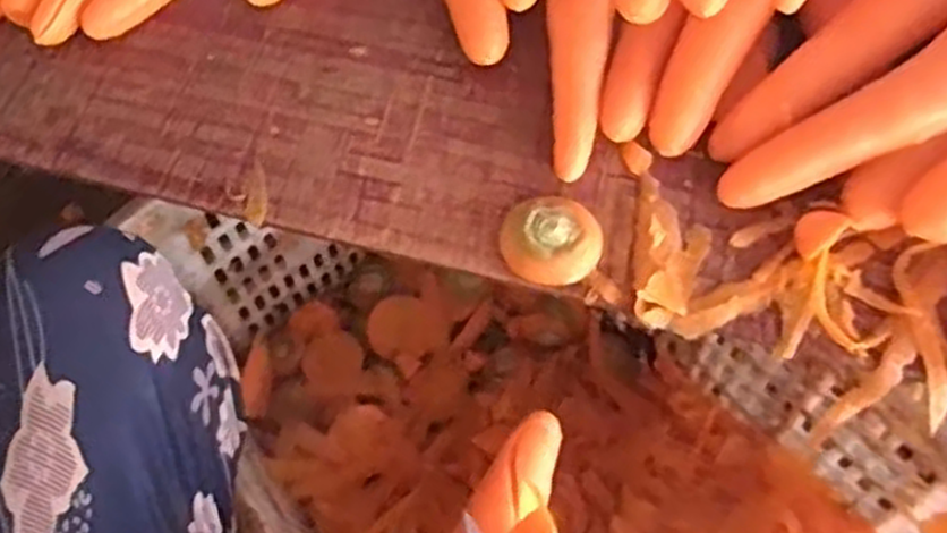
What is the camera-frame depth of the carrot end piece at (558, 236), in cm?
50.3
